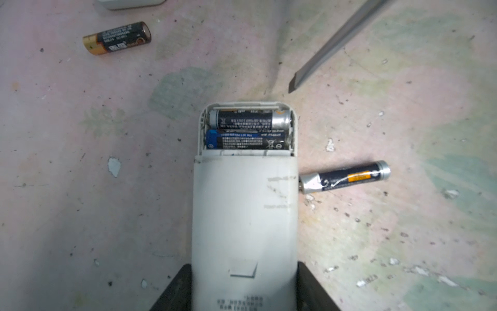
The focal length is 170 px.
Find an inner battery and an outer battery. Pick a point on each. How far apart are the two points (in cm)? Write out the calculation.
Inner battery: at (263, 120), depth ≈ 9.3 cm
Outer battery: at (220, 138), depth ≈ 9.4 cm
Offset across the image ≈ 2.5 cm
Depth offset = 9.4 - 9.3 = 0.1 cm
Straight-line distance = sqrt(offset across the image^2 + depth offset^2) = sqrt(2.5^2 + 0.1^2) = 2.5 cm
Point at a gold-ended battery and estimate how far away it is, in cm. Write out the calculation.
Location: (128, 36)
Opposite edges: (85, 47), (149, 30)
Span in the image = sqrt((149 - 85)^2 + (47 - 30)^2) = 66 px
Physical span ≈ 4.4 cm
Distance from the camera = focal length * physical span / span in the image = 170 * 4.4 / 66 = 11.3 cm
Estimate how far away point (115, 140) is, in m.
0.119
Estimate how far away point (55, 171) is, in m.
0.125
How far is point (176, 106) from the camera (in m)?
0.114
